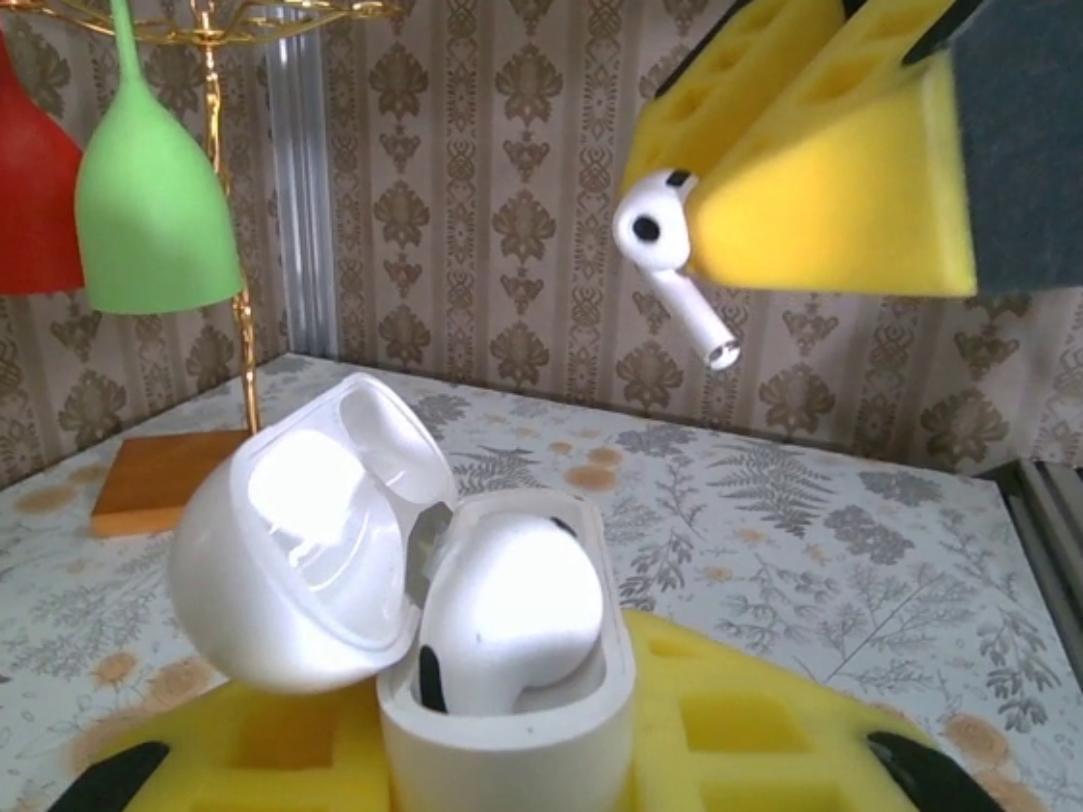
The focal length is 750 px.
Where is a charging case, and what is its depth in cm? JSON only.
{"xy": [291, 566], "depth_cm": 5.4}
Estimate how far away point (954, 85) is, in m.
0.097
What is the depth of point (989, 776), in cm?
34.5
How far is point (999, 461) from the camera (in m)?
0.654
